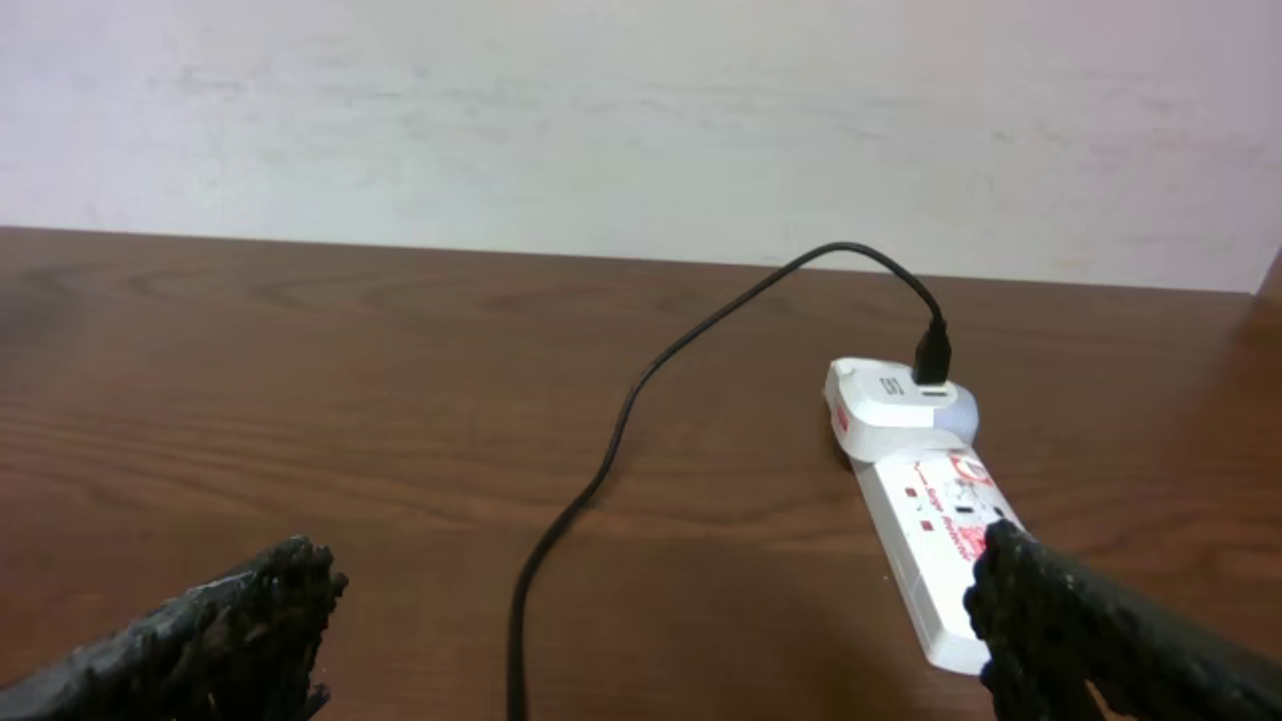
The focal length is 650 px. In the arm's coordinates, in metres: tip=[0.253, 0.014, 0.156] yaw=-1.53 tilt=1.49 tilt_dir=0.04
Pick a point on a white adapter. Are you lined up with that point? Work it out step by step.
White adapter: pixel (906, 423)
Spot straight below the gripper: below the image
Offset right in the image ≈ 0.140 m
Offset up in the image ≈ 0.207 m
Image right, in the arm's axes = (cos(yaw), sin(yaw)) = (cos(-1.53), sin(-1.53)) = (0.041, -0.999)
Image up, in the arm's axes = (-sin(yaw), cos(yaw)) = (0.999, 0.041)
Move = offset right × image right + offset up × image up = 0.140 × (0.041, -0.999) + 0.207 × (0.999, 0.041) = (0.213, -0.131) m
Goal = tip + move = (0.253, 0.014) + (0.213, -0.131) = (0.466, -0.117) m
Length of the move = √(0.213² + (-0.131)²) = 0.250 m
Lined up (within 0.02 m)? 0.250 ≥ 0.02, so no
